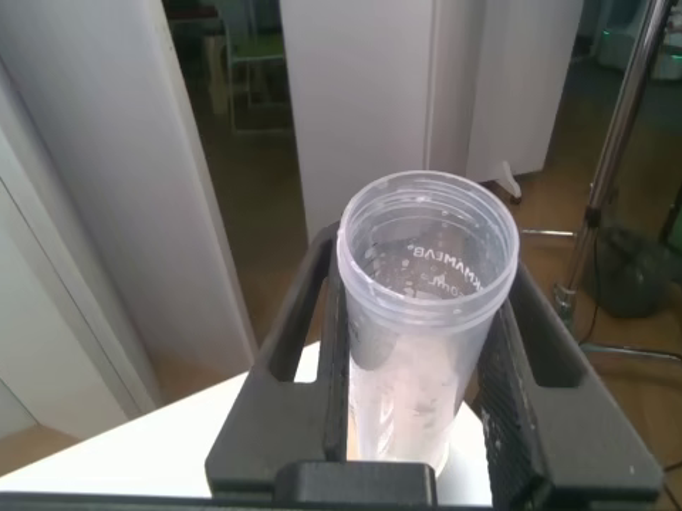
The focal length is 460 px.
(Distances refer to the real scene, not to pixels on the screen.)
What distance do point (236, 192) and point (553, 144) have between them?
1543mm

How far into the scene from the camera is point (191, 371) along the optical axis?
1.32 m

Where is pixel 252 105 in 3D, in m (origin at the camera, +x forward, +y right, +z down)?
(2.594, -0.488, -0.830)

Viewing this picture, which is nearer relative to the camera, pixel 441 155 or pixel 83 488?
pixel 83 488

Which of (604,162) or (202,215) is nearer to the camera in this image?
(604,162)

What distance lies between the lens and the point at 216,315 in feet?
3.79

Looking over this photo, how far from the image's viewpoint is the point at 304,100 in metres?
1.25

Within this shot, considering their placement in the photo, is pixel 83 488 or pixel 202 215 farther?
pixel 202 215

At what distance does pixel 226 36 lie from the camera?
2.42 meters

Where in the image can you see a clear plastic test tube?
[415, 327]

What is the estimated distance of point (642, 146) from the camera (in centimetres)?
224.2

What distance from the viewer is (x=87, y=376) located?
91.5 centimetres

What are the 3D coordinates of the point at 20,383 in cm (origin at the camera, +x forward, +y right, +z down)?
(106.7, -71.6, 28.9)

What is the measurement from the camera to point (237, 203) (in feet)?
6.47

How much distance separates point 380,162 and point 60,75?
2.839 feet

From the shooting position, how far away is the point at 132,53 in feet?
2.49

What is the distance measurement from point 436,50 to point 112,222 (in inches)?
36.38

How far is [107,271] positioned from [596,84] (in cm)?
297.5
